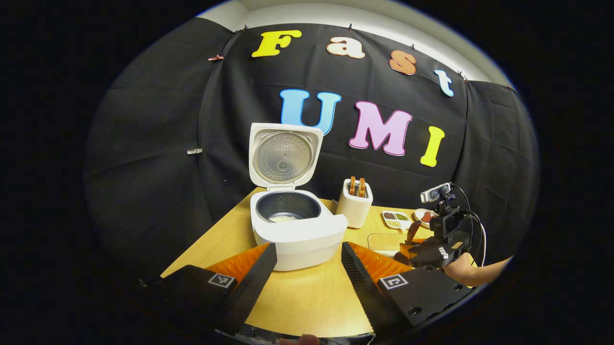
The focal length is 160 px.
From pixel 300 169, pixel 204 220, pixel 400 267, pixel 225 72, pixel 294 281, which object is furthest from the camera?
pixel 204 220

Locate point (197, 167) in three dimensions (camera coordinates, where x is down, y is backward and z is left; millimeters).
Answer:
(-56, -802, 706)

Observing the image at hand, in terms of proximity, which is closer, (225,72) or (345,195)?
(345,195)

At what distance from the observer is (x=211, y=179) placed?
0.846m

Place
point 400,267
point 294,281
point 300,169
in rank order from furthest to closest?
point 300,169 > point 294,281 > point 400,267

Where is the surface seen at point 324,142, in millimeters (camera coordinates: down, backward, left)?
(-196, -794, -90)

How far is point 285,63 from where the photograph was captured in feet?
2.092

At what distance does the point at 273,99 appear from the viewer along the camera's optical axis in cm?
72.0

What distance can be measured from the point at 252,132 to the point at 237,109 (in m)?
0.496

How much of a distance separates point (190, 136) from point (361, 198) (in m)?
0.981

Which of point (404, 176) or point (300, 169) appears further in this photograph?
point (404, 176)

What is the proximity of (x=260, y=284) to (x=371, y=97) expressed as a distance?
0.924m

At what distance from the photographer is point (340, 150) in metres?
0.806

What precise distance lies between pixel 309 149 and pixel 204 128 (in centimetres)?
72.0

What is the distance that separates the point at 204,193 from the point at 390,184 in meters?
1.216

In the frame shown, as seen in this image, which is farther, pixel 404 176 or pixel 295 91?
pixel 404 176

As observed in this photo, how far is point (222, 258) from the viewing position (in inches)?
13.37

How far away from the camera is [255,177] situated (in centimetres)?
48.5

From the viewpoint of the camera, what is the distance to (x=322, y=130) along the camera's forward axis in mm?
773

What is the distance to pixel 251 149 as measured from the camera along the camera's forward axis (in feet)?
1.411

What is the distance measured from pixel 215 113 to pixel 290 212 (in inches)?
30.72

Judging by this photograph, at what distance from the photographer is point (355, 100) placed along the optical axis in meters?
0.710

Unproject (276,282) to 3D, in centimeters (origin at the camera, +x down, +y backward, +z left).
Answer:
(31.5, -29.8, 8.2)
